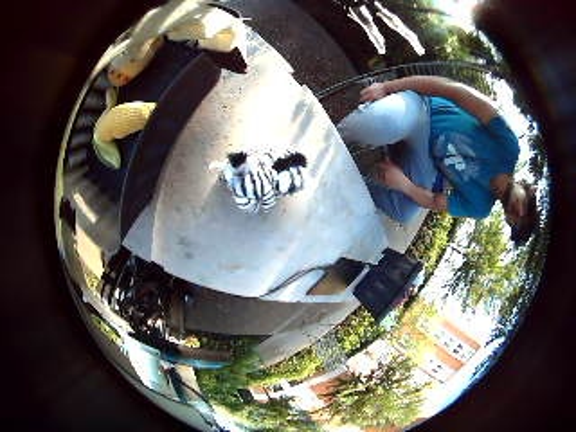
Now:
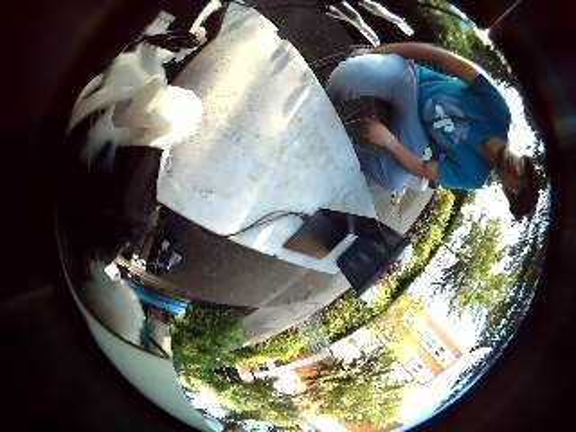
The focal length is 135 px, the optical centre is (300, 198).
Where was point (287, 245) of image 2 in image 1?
[309, 292]
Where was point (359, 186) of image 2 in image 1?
[374, 227]
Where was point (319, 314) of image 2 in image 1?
[332, 332]
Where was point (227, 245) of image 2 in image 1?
hidden
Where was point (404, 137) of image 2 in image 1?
[415, 174]
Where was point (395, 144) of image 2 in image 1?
[409, 187]
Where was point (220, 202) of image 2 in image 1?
[248, 274]
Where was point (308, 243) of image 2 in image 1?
[329, 286]
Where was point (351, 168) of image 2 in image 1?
[368, 213]
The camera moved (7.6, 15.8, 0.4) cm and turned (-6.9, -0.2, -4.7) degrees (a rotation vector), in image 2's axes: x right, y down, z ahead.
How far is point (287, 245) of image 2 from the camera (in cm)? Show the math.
Same point in image 1: (309, 292)
Lens distortion: too large to triangulate
Estimated depth ≈ 58.7 cm
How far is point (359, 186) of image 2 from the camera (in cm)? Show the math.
Same point in image 1: (374, 227)
Lens distortion: too large to triangulate
Estimated depth ≈ 64.5 cm
